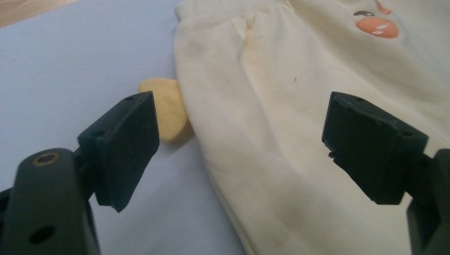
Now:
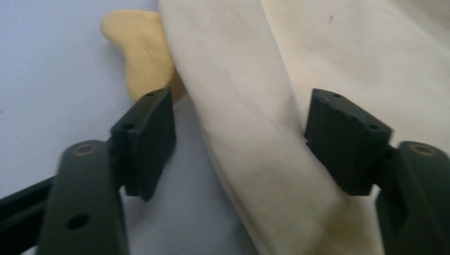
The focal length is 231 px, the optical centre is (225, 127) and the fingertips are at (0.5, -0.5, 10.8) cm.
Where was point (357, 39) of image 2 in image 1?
[318, 92]
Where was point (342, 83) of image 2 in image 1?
[307, 123]
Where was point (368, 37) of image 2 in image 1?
[328, 90]
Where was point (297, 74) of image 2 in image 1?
[275, 118]
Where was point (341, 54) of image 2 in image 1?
[306, 103]
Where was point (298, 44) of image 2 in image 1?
[272, 97]
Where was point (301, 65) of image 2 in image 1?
[276, 111]
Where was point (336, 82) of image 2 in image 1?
[303, 123]
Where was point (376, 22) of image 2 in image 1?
[334, 78]
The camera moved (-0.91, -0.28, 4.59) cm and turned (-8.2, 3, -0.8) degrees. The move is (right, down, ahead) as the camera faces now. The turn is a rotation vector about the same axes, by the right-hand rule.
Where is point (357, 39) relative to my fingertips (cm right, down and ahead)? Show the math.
In image 1: (318, 92)
Lens distortion: small
With the camera's turn undone = (318, 92) rotated by (8.2, -3, 0.8) degrees = (308, 59)
Parallax in x = 308 - 357 = -49 px
Pixels from centre = 308 - 225 = 83 px
Depth = (focal length * move right - pixels from centre * move ahead) / parallax = (231 * (-0.91) - 83 * 4.59) / (-49) = (-210.21 - 380.97) / (-49) = -591.18 / (-49) = 12.1 cm
Right of the camera = (x - centre x) * depth / focal length = (357 - 225) * 12.1 / 231 = 6.9 cm
Down from the camera = (y - centre y) * depth / focal length = (39 - 127) * 12.1 / 231 = -4.6 cm
Offset = (right, down, depth) - fingertips = (6.9, -4.6, 12.1) - (0.5, -0.5, 10.8) = (6.4, -4.1, 1.3) cm
Would the fingertips close on that exact spot? no
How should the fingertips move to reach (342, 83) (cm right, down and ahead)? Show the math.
In image 1: (307, 123)
Lens distortion: small
With the camera's turn undone = (307, 123) rotated by (8.2, -3, 0.8) degrees = (295, 91)
Parallax in x = 295 - 342 = -47 px
Pixels from centre = 295 - 225 = 70 px
Depth = (focal length * move right - pixels from centre * move ahead) / parallax = (231 * (-0.91) - 70 * 4.59) / (-47) = (-210.21 - 321.3) / (-47) = -531.51 / (-47) = 11.3 cm
Right of the camera = (x - centre x) * depth / focal length = (342 - 225) * 11.3 / 231 = 5.7 cm
Down from the camera = (y - centre y) * depth / focal length = (83 - 127) * 11.3 / 231 = -2.2 cm
Offset = (right, down, depth) - fingertips = (5.7, -2.2, 11.3) - (0.5, -0.5, 10.8) = (5.2, -1.7, 0.5) cm
Would the fingertips close on that exact spot? no
